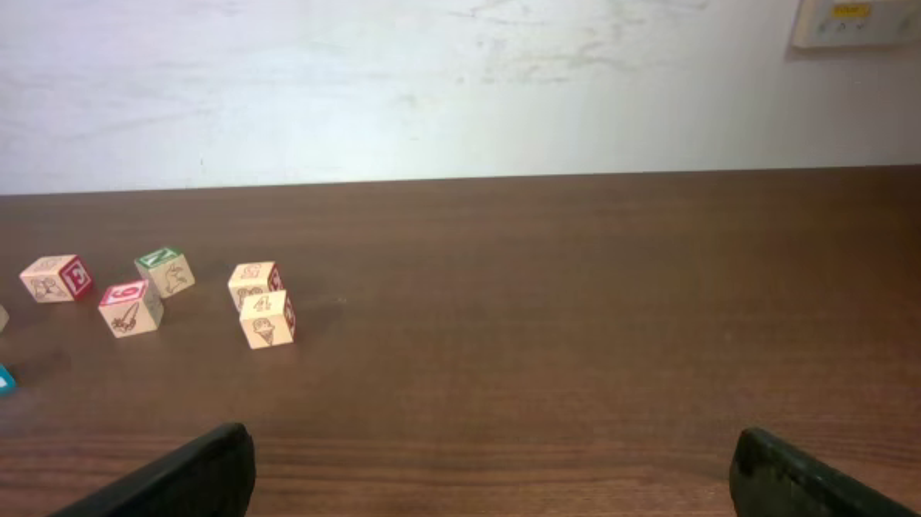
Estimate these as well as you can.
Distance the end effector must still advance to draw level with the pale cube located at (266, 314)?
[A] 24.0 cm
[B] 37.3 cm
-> A
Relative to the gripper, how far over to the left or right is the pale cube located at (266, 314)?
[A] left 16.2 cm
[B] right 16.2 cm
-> A
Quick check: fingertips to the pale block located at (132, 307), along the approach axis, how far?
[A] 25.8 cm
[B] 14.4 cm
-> A
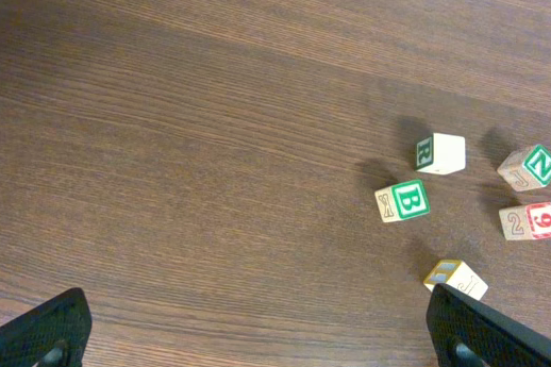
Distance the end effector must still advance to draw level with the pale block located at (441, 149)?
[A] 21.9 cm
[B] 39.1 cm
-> A
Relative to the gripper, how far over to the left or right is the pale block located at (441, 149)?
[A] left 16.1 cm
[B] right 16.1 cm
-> B
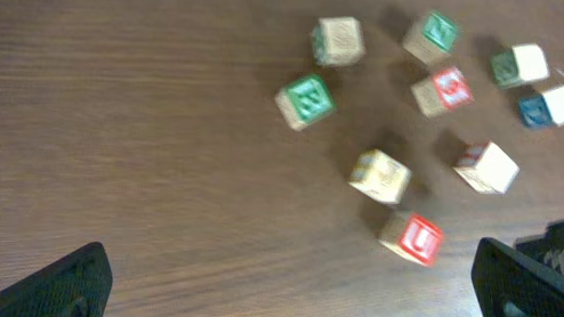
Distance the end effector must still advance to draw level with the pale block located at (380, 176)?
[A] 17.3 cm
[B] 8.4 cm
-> A
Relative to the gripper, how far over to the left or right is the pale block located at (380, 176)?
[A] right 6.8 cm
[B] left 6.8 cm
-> A
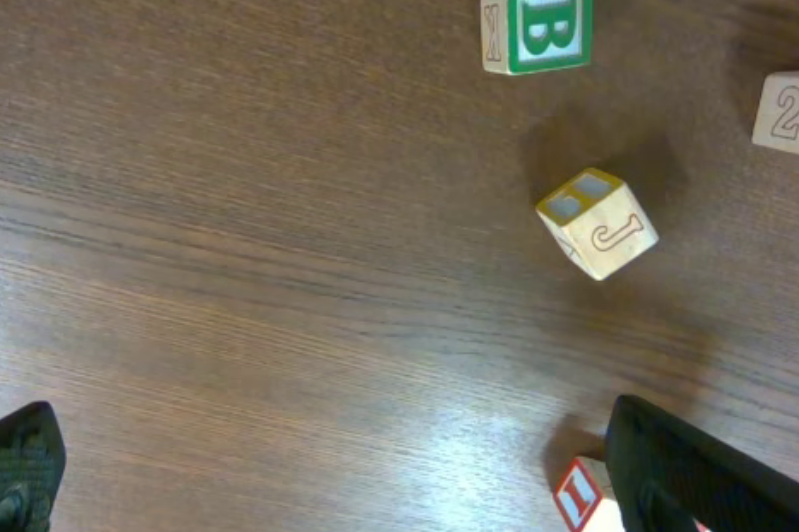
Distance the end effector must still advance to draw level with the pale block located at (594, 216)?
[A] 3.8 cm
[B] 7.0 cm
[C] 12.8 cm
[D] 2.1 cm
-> C
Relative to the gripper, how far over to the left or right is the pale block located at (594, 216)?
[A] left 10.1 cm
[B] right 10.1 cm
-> B
